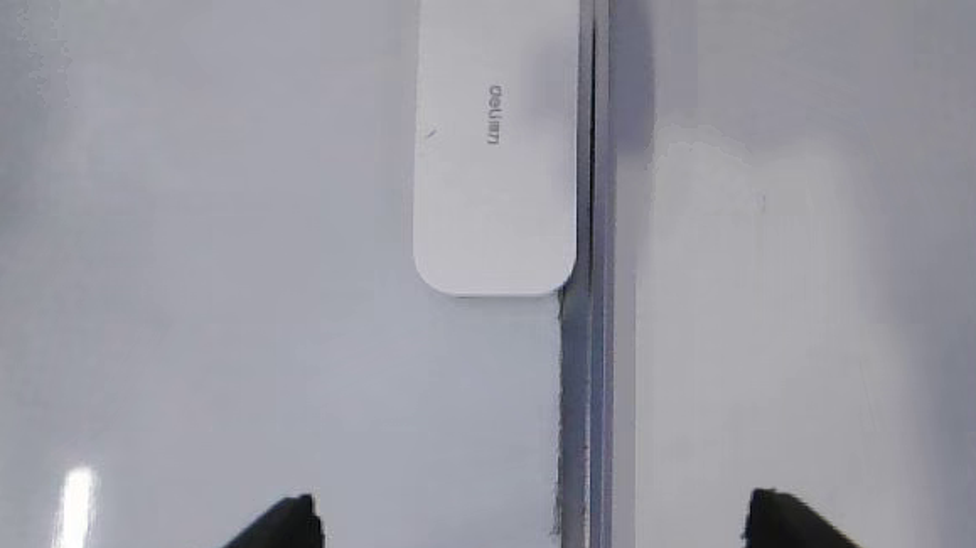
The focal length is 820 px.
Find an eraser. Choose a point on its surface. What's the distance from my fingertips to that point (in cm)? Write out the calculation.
Where the fingertips would meet: at (532, 547), depth ≈ 12.1 cm
Eraser: at (498, 152), depth ≈ 30.8 cm
Ahead = object depth - fingertip depth = 30.8 - 12.1 = 18.7 cm
Right of the fingertips ≈ -1.4 cm
Down from the fingertips ≈ -10.8 cm
Total distance = √(ahead² + right² + down²) = √(18.7² + (-1.4)² + (-10.8)²) = 21.6 cm
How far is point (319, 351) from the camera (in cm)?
33.4
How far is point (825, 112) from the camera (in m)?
0.339
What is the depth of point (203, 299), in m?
0.340
